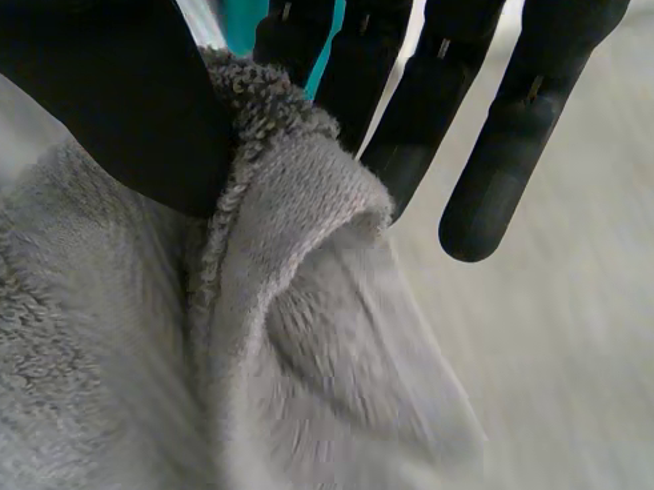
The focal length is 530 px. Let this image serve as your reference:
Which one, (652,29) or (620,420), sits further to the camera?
(652,29)

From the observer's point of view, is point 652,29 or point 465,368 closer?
point 465,368

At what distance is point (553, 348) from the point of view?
61.1 centimetres

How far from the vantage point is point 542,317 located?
634mm

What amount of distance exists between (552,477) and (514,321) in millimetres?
177

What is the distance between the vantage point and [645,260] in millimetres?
624

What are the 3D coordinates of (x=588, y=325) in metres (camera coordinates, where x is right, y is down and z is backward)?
(0.299, 0.093, -0.610)

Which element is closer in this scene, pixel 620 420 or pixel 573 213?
pixel 620 420

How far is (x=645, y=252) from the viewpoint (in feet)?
2.062

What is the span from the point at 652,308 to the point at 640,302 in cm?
1.3

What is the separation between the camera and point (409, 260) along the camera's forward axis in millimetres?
744

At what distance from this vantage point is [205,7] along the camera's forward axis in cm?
44.9

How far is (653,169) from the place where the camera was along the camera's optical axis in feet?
2.221

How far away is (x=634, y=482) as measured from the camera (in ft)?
1.696

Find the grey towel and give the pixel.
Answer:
[88, 396]

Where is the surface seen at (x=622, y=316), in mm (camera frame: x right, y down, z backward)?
(334, 81, -601)
